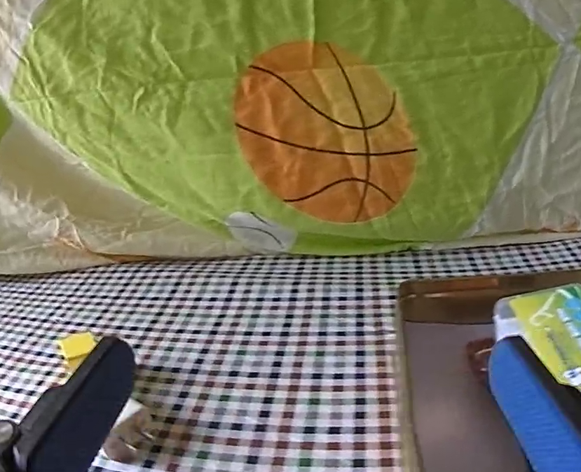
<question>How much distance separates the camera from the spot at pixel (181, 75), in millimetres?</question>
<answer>It's about 334mm away.</answer>
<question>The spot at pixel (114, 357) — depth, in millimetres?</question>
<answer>It's 98mm away.</answer>
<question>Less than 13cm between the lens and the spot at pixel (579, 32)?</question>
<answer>nope</answer>
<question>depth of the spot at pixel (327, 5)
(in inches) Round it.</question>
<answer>About 12in from the camera.</answer>
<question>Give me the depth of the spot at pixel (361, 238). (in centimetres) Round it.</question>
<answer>Close to 40cm.</answer>
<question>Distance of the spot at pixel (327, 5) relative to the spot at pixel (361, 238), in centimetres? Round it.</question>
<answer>Looks like 21cm.</answer>
